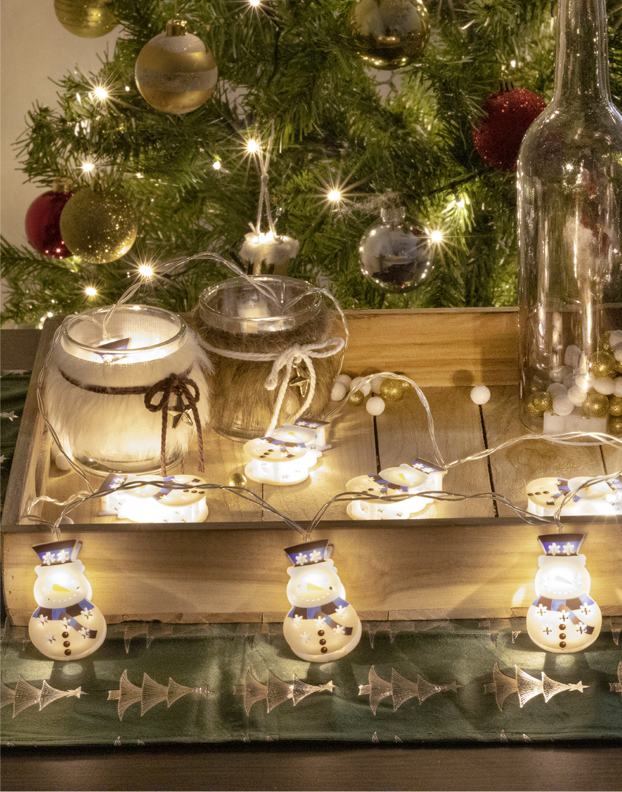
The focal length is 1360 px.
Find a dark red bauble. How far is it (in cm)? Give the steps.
Pixel: (505, 126)
Opposite edges: (486, 164), (525, 88)
Apparent span = √((525 - 486)² + (164 - 88)²) = 85 px
Real span ≈ 6.3 cm
Distance = focal length × real span / apparent span = 1360 × 6.3 / 85 = 100.8 cm
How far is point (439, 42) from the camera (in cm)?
105.6
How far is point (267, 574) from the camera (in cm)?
82.0
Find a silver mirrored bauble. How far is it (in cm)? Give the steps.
Pixel: (394, 253)
Opposite edges: (382, 209), (406, 291)
Apparent span = √((406 - 382)² + (291 - 209)²) = 85 px
Real span ≈ 6.4 cm
Distance = focal length × real span / apparent span = 1360 × 6.4 / 85 = 102.4 cm
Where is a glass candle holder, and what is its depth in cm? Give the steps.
Pixel: (125, 389)
Opposite edges: (120, 471), (132, 305)
Apparent span = √((132 - 120)² + (471 - 305)²) = 166 px
Real span ≈ 11.1 cm
Distance = focal length × real span / apparent span = 1360 × 11.1 / 166 = 90.9 cm
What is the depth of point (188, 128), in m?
1.09
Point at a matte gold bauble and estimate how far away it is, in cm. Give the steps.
Pixel: (175, 71)
Opposite edges: (173, 19), (178, 114)
Apparent span = √((178 - 173)² + (114 - 19)²) = 95 px
Real span ≈ 6.8 cm
Distance = focal length × real span / apparent span = 1360 × 6.8 / 95 = 97.3 cm
